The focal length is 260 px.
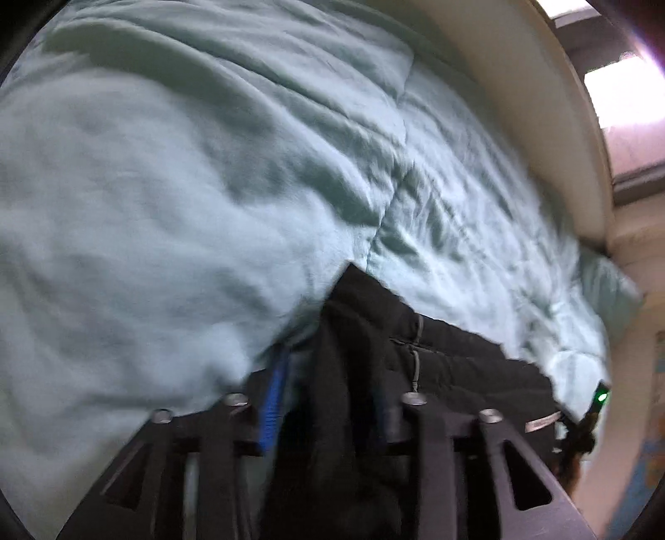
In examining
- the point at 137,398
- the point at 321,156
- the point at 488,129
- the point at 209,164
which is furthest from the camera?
the point at 488,129

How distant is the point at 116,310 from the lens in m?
0.07

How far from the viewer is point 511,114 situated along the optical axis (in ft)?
1.03

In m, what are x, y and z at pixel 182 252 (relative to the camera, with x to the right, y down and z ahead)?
(-0.055, -0.011, 0.084)

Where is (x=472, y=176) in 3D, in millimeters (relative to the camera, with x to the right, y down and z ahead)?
(155, -114, 226)

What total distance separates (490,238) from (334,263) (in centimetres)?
21.0

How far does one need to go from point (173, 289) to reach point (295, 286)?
52mm

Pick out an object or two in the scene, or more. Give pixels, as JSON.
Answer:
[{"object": "black garment", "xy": [449, 366]}]

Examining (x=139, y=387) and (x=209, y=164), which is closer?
(x=139, y=387)

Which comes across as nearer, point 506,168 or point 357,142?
point 357,142

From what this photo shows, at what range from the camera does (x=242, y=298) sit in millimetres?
97

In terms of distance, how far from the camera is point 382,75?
6.36 inches

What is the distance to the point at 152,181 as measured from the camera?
0.08 metres

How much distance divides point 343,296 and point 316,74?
14.0cm

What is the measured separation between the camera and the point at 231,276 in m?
0.10

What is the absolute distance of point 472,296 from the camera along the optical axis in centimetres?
19.9

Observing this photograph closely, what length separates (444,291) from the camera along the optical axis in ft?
0.57

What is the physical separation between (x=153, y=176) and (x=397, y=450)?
0.426 ft
